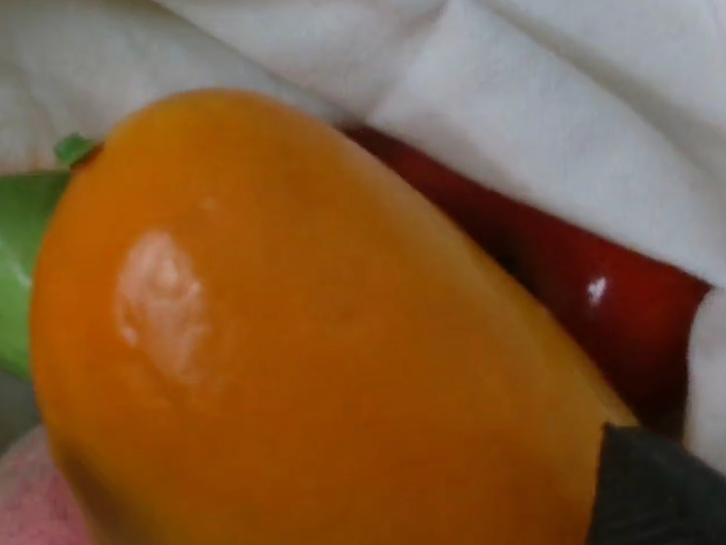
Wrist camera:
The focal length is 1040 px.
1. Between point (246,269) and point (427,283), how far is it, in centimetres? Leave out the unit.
2.2
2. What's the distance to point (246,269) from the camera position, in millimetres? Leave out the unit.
117
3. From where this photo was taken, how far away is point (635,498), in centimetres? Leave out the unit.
10.8
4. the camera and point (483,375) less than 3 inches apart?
No
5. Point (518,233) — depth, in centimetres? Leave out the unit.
17.3
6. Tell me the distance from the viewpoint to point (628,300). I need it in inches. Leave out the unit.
6.7
